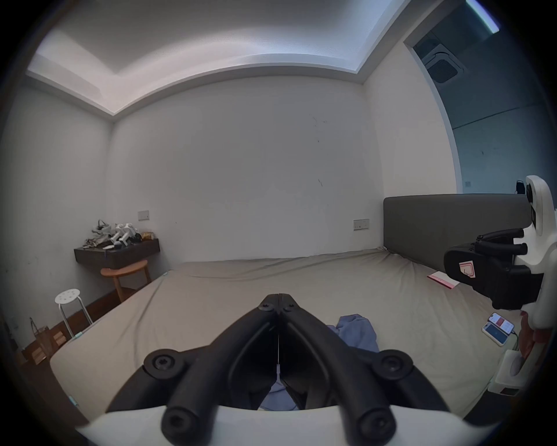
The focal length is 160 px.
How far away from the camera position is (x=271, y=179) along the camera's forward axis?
1.374 meters

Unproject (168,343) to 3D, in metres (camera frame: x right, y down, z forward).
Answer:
(-0.414, 0.450, 0.417)

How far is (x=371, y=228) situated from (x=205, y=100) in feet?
6.917

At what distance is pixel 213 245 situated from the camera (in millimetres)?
1410

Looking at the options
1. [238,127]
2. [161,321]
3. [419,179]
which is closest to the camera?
[161,321]

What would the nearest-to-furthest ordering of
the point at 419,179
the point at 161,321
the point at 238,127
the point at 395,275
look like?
1. the point at 161,321
2. the point at 395,275
3. the point at 419,179
4. the point at 238,127

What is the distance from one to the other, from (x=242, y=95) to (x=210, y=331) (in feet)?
6.085

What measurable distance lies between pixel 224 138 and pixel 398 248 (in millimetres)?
1841

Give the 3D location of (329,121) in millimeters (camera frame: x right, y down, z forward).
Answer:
(488, -985, 1338)

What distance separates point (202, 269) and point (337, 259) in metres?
1.112

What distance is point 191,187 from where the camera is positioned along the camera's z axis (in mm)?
1351

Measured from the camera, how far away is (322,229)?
4.700ft

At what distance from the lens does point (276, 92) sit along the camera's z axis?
1.289 meters

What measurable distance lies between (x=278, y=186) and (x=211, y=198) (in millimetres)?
601

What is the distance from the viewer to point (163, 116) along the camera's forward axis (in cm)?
125.0

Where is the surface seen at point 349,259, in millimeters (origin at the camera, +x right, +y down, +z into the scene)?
(578, 293, 1245)

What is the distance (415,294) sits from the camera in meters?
0.595

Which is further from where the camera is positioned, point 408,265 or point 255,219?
point 255,219

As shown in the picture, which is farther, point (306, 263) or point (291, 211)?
point (291, 211)

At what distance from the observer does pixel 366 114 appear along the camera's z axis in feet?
4.391

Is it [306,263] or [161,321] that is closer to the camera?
[161,321]

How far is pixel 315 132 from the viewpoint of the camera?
1346mm

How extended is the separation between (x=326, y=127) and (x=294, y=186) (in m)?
0.671
